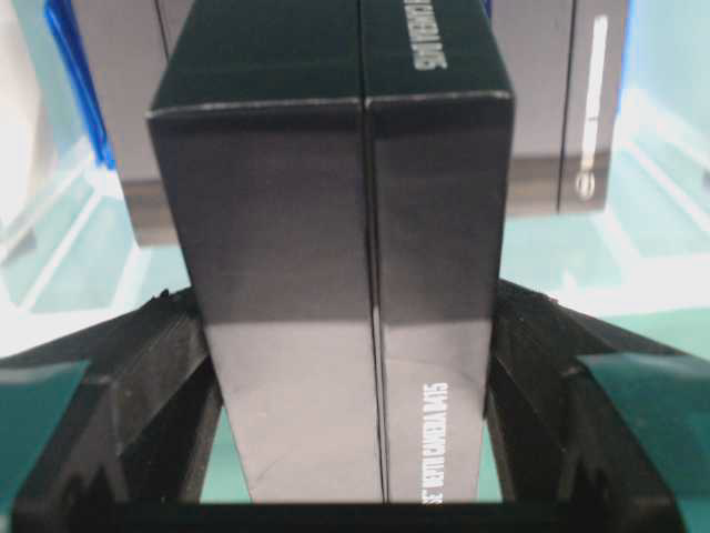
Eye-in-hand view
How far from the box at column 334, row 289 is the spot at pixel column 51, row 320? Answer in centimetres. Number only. 20.4
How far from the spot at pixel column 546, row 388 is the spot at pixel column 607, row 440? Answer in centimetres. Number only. 2.1
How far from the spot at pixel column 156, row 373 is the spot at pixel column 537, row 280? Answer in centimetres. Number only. 20.0
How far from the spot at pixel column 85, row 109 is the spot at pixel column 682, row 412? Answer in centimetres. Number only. 32.8
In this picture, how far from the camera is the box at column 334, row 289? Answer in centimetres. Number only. 11.7
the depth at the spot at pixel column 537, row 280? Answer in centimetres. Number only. 28.5
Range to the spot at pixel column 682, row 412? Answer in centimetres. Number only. 8.8
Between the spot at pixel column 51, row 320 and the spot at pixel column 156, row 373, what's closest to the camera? spot at pixel column 156, row 373
